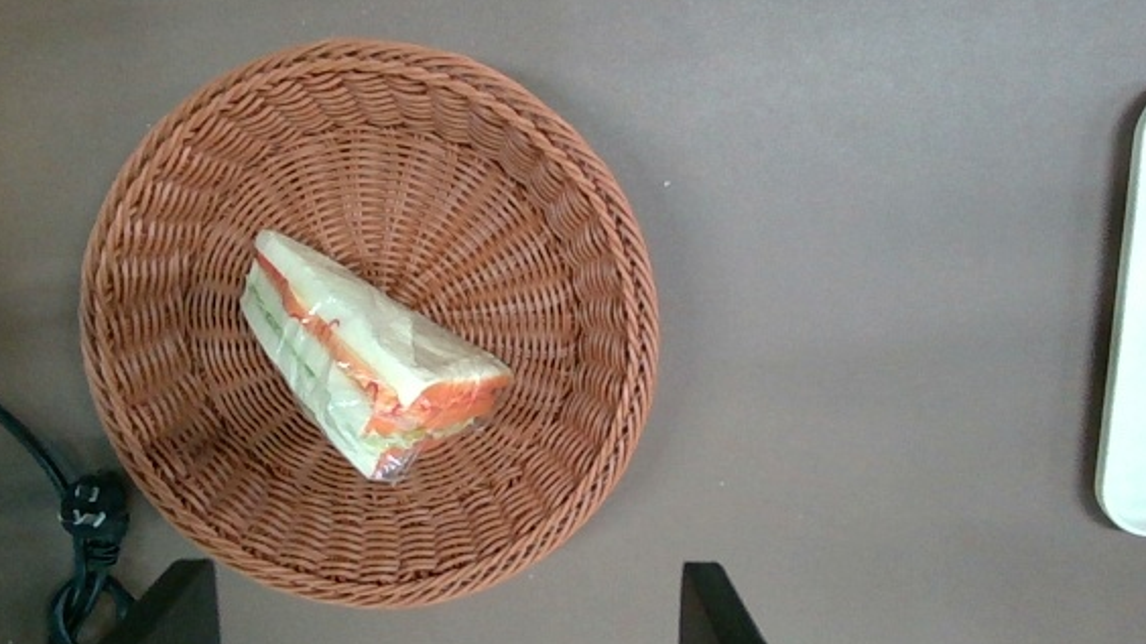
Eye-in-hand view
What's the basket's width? Roughly 29.3 centimeters.
